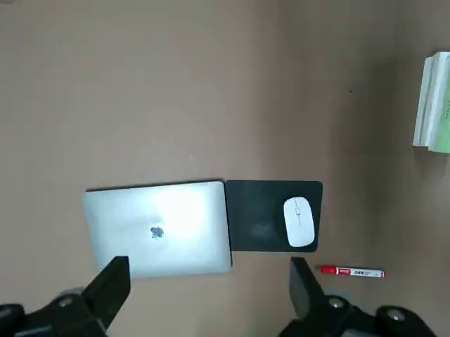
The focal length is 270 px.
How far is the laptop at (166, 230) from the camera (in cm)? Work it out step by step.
Actual size ~ 30.7 cm
Opposite edges: (91, 237), (227, 226)
Apparent size = sqrt((227 - 91)**2 + (237 - 226)**2) = 136 px
Distance = focal length * actual size / apparent size = 270 * 30.7 / 136 = 60.9 cm
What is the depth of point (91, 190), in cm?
59.0
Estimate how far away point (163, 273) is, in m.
0.62
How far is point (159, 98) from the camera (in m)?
0.55
